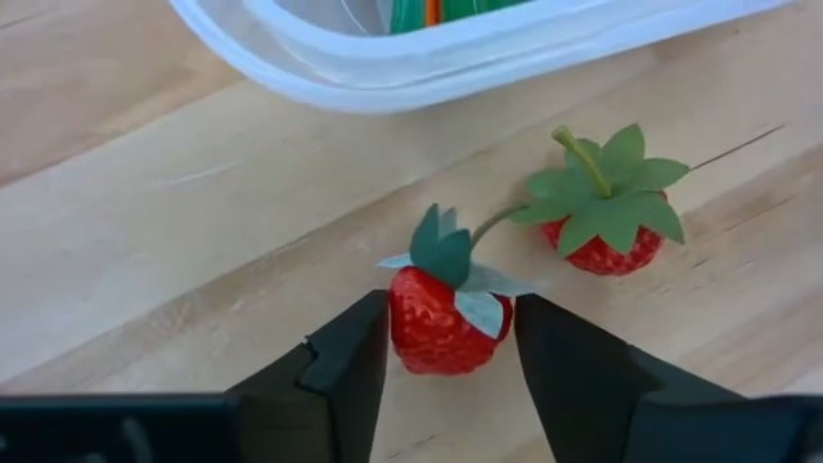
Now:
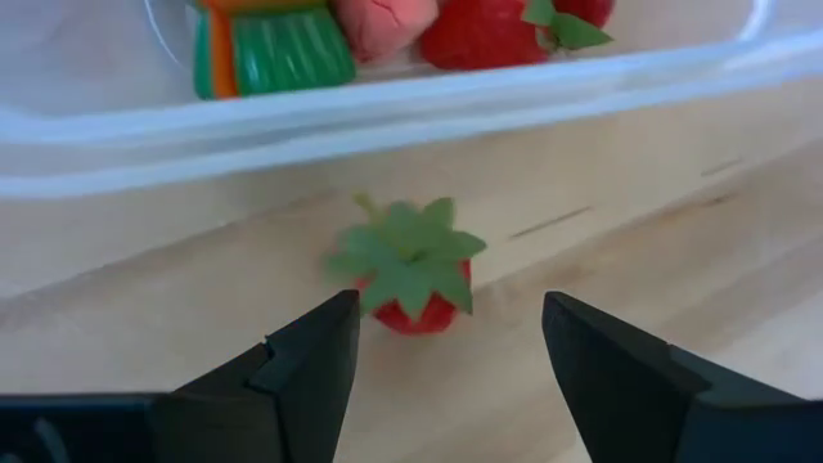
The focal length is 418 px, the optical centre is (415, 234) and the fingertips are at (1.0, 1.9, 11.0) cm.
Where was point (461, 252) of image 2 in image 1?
[662, 181]
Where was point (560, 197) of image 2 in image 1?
[747, 116]
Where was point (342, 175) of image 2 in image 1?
[524, 111]
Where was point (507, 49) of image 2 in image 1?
out of view
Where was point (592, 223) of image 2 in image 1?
[787, 142]
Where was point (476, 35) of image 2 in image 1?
out of view
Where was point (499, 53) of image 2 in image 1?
out of view
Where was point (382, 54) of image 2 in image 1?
out of view
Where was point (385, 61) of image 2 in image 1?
out of view
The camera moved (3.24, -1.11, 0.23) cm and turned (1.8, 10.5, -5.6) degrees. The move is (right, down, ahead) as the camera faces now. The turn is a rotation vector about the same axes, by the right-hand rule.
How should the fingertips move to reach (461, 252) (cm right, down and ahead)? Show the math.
In image 1: (662, 181)
Lens distortion: small
Corrected for the turn = (662, 181) rotated by (-1.8, -10.5, 5.6) degrees = (570, 217)
Parallax in x = 570 − 461 = 109 px
Pixels from centre = 570 − 415 = 155 px
Depth = (focal length × move right − pixels from centre × move ahead) / parallax = (418 × 3.24 − 155 × 0.23) / 109 = (1354.32 − 35.65) / 109 = 1318.67 / 109 = 12.1 cm
Right of the camera = (x − centre x) × depth / focal length = (461 − 415) × 12.1 / 418 = 1.3 cm
Down from the camera = (y − centre y) × depth / focal length = (252 − 234) × 12.1 / 418 = 0.5 cm
Offset = (right, down, depth) − fingertips = (1.3, 0.5, 12.1) − (1.0, 1.9, 11.0) = (0.3, -1.4, 1.1) cm
Would closing now pinch that exact spot? maybe
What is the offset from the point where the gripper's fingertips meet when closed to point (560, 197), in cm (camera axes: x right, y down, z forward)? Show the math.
In image 1: (747, 116)
Lens distortion: small
Corrected for the turn = (747, 116) rotated by (-1.8, -10.5, 5.6) degrees = (643, 168)
Parallax in x = 643 − 560 = 83 px
Pixels from centre = 643 − 415 = 228 px
Depth = (focal length × move right − pixels from centre × move ahead) / parallax = (418 × 3.24 − 228 × 0.23) / 83 = (1354.32 − 52.44) / 83 = 1301.88 / 83 = 15.7 cm
Right of the camera = (x − centre x) × depth / focal length = (560 − 415) × 15.7 / 418 = 5.4 cm
Down from the camera = (y − centre y) × depth / focal length = (197 − 234) × 15.7 / 418 = -1.4 cm
Offset = (right, down, depth) − fingertips = (5.4, -1.4, 15.7) − (1.0, 1.9, 11.0) = (4.4, -3.3, 4.7) cm
Would closing now pinch that exact spot? no
